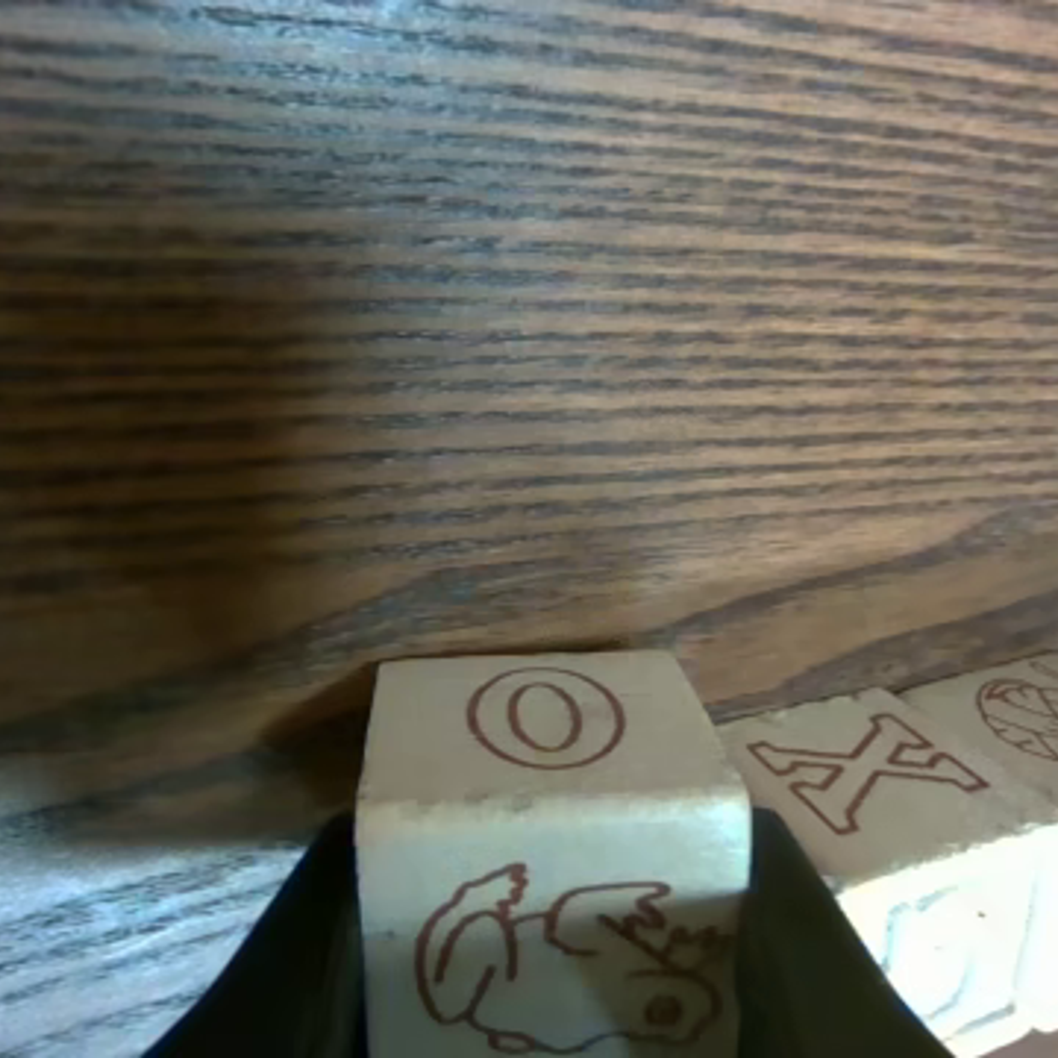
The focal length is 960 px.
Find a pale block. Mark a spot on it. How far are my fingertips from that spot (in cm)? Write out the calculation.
Where the fingertips would meet: pixel (528, 869), depth ≈ 9.5 cm
Pale block: pixel (551, 789), depth ≈ 7.7 cm
Ahead = object depth − fingertip depth = 7.7 − 9.5 = -1.8 cm
Right of the fingertips ≈ 0.2 cm
Down from the fingertips ≈ -1.3 cm
Straight-line distance = √(ahead² + right² + down²) = √((-1.8)² + 0.2² + (-1.3)²) = 2.2 cm
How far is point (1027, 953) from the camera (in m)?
0.102
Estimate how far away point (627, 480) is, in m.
0.102
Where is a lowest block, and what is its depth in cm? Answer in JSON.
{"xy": [930, 839], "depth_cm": 9.5}
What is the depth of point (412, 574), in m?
0.097
